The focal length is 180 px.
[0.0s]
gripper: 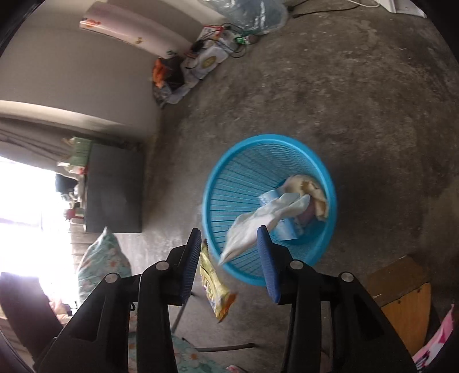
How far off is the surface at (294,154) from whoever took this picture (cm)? 27.4
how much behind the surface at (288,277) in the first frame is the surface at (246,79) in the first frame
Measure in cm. 52.7
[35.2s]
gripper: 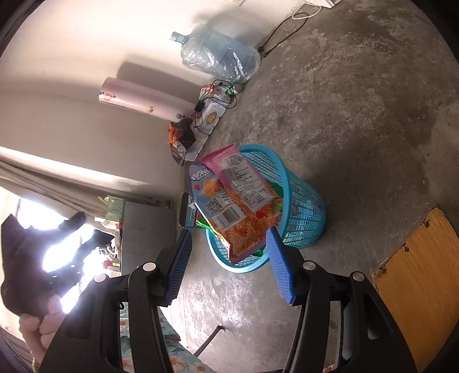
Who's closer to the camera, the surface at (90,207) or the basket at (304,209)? basket at (304,209)
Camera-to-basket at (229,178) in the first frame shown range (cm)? 36.6
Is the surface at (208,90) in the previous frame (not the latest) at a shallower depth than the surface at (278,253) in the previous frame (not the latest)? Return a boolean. False
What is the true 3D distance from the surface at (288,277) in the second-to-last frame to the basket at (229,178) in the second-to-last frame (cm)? 30.2
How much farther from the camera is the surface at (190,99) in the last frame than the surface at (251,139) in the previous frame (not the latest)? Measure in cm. 93.1
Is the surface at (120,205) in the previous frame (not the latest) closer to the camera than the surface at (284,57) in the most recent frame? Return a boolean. False
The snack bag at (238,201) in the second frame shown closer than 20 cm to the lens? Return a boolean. False
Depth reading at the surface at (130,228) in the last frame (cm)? 109.5
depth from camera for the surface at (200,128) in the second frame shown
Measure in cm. 103.8
